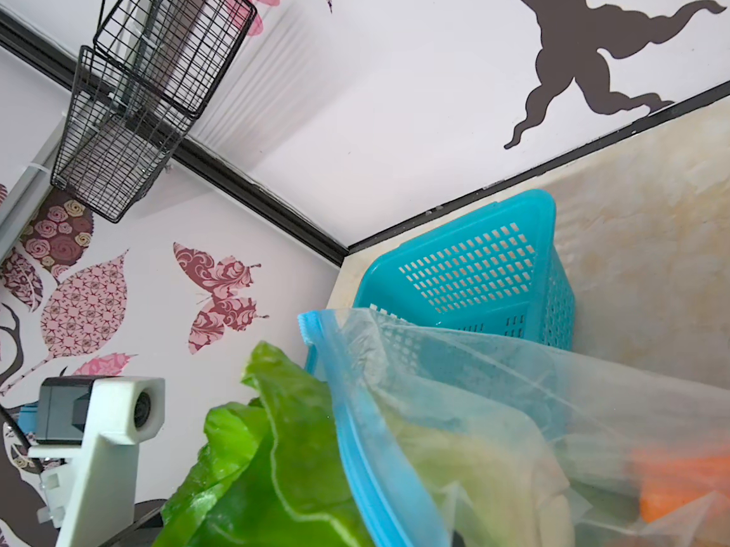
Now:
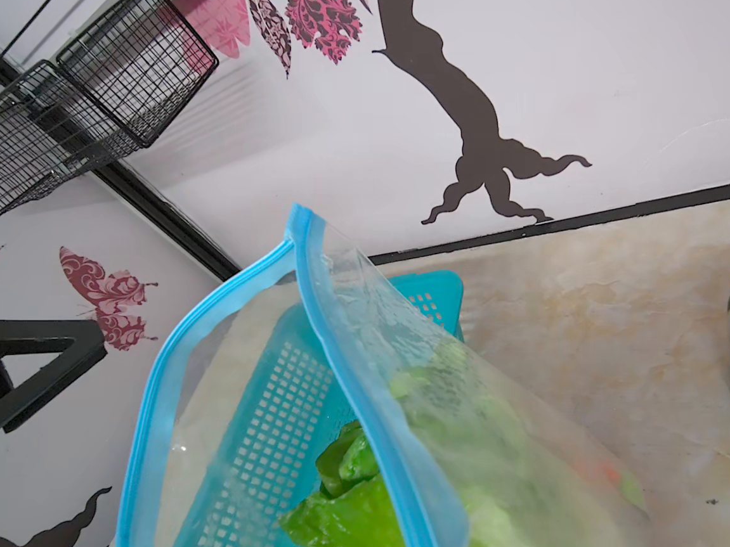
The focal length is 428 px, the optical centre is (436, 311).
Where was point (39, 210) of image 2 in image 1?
[150, 212]
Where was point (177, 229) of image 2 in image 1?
[269, 208]
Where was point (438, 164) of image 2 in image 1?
[514, 65]
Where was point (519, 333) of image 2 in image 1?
[638, 255]
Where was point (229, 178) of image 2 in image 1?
[303, 144]
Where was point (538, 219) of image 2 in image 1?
[652, 107]
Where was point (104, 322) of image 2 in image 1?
[220, 307]
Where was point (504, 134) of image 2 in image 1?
[594, 1]
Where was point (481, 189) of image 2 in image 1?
[572, 86]
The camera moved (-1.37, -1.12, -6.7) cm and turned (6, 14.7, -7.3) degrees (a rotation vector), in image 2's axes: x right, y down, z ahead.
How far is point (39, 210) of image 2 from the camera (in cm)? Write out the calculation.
Match in image 1: (150, 212)
Lens distortion: small
Without the rotation = (150, 212) rotated by (-6, -14.7, 7.3) degrees = (-18, 190)
Shift in x = -18 − 39 = -57 px
Pixels from centre = -18 − 436 = -454 px
Depth = (focal length × move right − pixels from centre × move ahead) ÷ shift = (428 × (-1.37) − (-454) × (-6.7)) ÷ (-57) = (-586.36 − 3041.8) ÷ (-57) = -3628.16 ÷ (-57) = 63.7 cm
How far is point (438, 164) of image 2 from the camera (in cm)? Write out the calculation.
Match in image 1: (514, 65)
Lens distortion: small, but non-square pixels can throw off triangulation
Depth ≈ 57.9 cm
